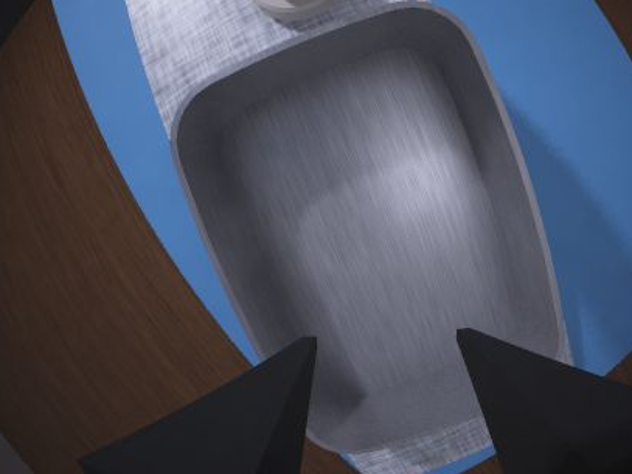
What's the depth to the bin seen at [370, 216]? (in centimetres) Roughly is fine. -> Depth: 28 cm.
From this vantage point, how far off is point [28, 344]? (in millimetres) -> Roughly 1221 mm from the viewpoint.
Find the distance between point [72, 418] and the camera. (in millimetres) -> 1270 mm, roughly.
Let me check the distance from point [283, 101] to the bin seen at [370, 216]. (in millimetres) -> They're about 120 mm apart.
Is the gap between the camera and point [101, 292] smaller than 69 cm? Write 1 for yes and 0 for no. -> 0
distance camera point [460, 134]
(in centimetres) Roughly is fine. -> Around 25 cm.
